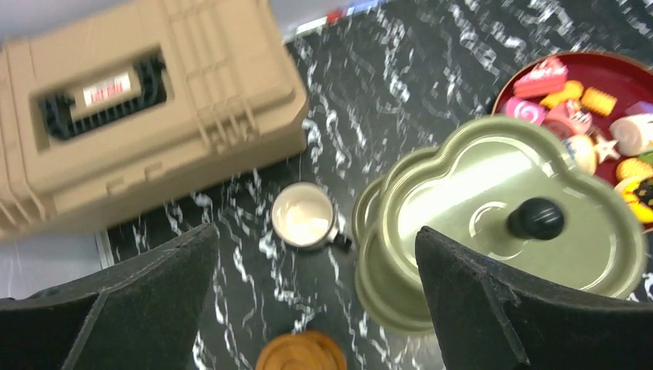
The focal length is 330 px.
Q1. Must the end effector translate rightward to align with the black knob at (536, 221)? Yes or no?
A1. Yes

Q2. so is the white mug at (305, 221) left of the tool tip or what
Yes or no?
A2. Yes

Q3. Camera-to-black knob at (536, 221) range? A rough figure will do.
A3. 209 millimeters

